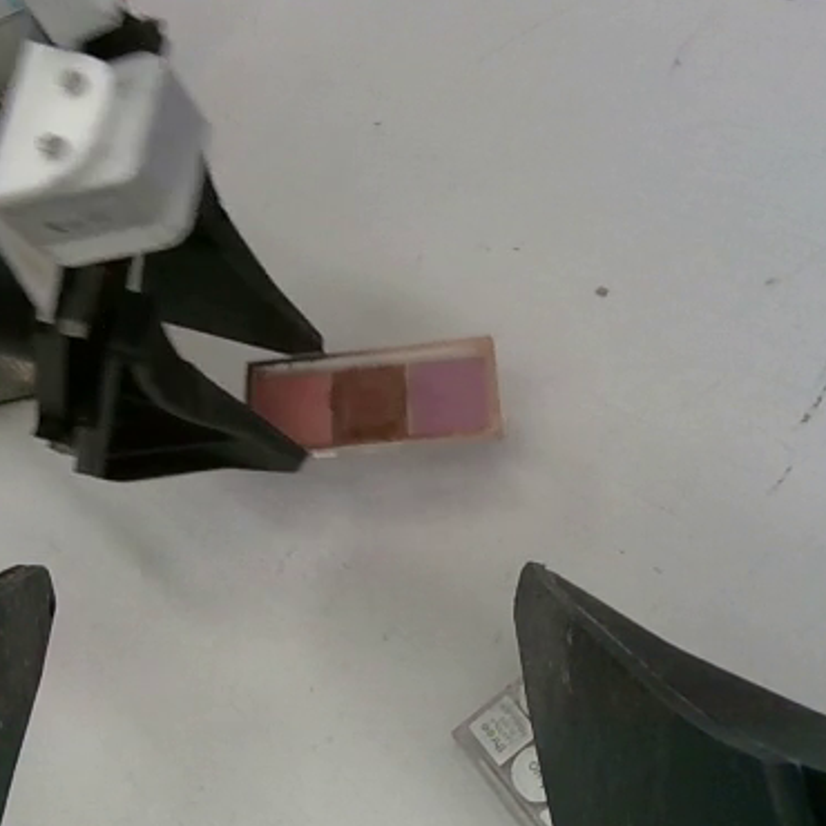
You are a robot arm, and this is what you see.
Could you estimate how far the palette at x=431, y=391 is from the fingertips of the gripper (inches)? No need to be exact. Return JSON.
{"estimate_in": 9}
